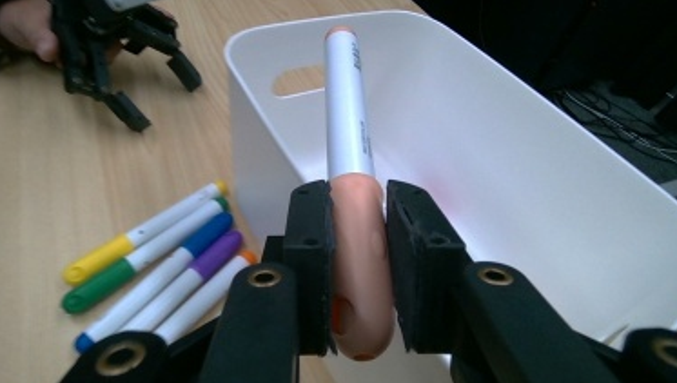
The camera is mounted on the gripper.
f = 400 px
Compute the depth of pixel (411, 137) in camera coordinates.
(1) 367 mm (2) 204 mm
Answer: 1
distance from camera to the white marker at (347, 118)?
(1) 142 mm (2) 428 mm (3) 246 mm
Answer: 1
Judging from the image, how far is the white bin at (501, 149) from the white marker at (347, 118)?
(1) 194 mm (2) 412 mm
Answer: 1
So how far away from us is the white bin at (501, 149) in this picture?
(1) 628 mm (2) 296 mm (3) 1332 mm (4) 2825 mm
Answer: 2
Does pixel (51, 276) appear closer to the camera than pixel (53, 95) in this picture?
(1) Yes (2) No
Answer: 1
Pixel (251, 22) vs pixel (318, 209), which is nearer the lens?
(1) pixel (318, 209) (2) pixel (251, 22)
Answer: 1
